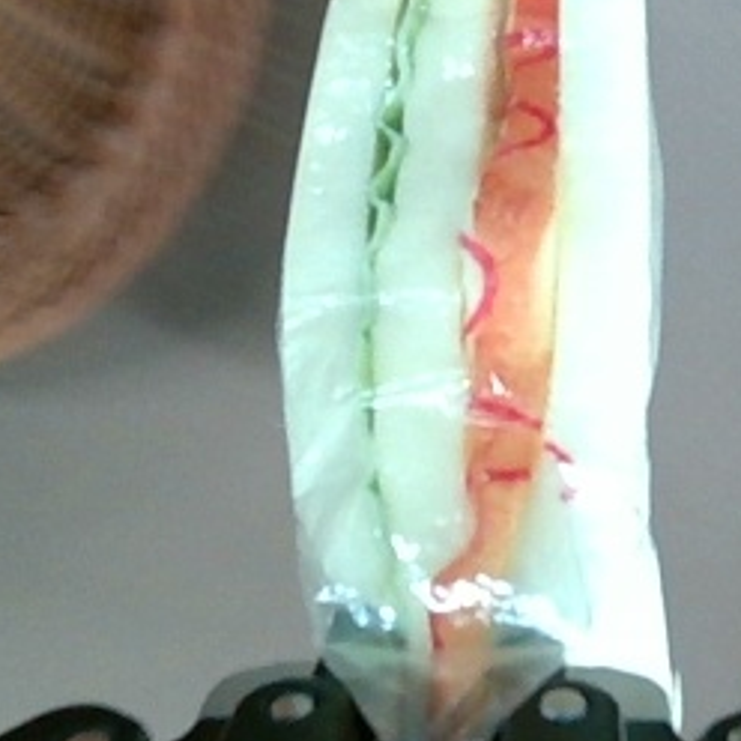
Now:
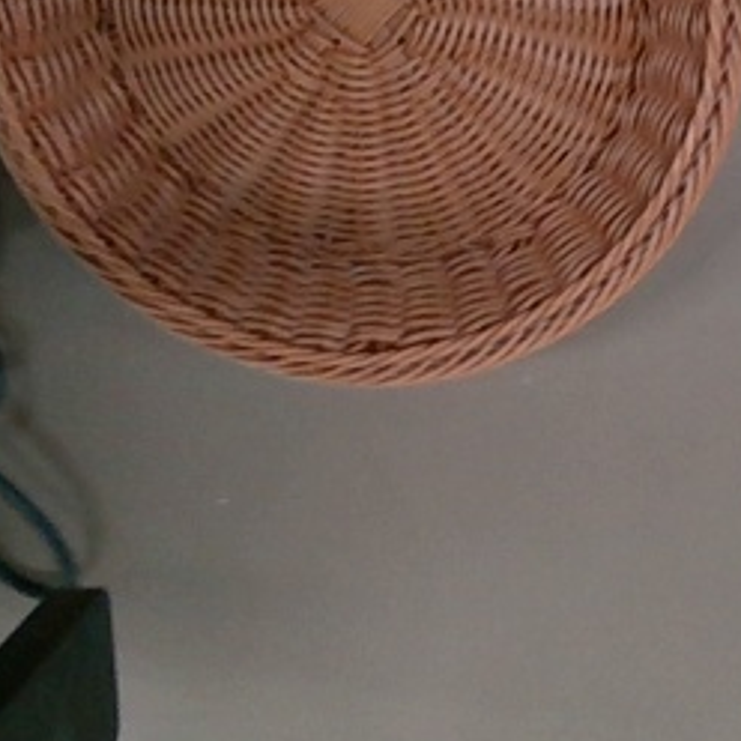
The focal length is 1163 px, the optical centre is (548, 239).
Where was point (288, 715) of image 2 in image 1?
out of view
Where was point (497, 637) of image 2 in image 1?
out of view
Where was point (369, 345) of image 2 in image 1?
out of view
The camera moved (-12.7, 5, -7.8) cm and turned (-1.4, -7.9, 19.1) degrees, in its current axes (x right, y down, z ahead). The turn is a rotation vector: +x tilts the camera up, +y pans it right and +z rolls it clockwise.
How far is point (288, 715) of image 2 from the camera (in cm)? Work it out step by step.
Match in image 1: out of view, so can't triangulate
Estimated depth: about 59.0 cm
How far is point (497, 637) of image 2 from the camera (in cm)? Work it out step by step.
Match in image 1: out of view, so can't triangulate
Estimated depth: about 56.8 cm
